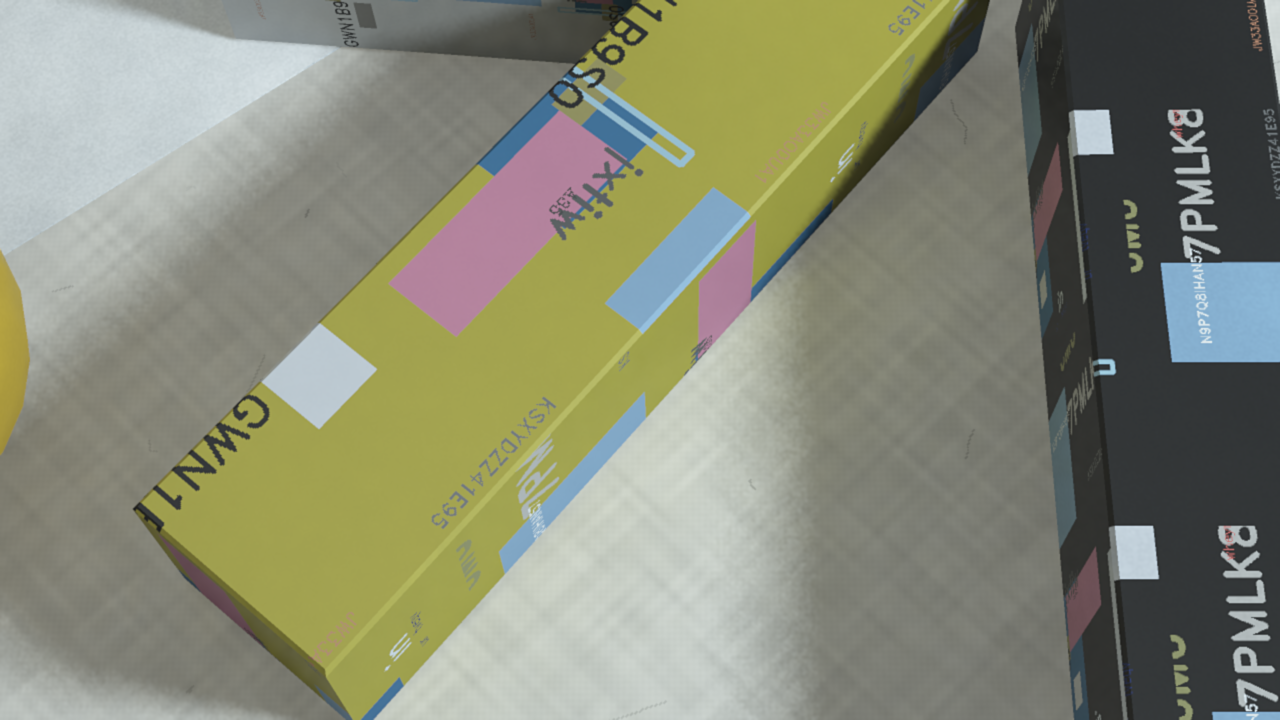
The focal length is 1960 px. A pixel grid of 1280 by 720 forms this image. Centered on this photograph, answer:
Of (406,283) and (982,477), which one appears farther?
(982,477)

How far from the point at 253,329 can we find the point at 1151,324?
0.558 feet

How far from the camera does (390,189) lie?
0.40 metres

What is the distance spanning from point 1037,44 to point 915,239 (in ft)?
0.15

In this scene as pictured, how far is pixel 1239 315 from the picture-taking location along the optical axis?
333mm

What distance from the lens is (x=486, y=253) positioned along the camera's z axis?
34.5 centimetres

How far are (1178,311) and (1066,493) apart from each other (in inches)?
1.61

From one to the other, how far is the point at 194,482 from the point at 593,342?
71 mm

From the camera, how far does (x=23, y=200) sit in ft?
1.30

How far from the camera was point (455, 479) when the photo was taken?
0.33m

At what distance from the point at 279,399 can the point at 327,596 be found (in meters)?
0.04

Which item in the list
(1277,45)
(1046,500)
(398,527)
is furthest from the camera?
(1277,45)

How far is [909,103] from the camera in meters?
0.39

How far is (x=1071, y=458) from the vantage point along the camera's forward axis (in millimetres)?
349

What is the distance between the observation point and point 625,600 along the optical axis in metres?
0.36

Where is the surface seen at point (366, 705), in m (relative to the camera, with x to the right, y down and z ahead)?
(-0.048, 0.060, 0.341)

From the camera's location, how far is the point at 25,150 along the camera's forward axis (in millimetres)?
400

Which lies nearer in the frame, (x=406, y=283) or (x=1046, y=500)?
(x=406, y=283)

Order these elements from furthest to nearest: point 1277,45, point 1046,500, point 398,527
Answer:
point 1277,45
point 1046,500
point 398,527

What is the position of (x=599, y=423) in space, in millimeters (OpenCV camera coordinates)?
(-7, 11, 350)

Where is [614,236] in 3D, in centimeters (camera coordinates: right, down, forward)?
(-0.4, -2.2, 34.6)

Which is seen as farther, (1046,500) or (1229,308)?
(1046,500)
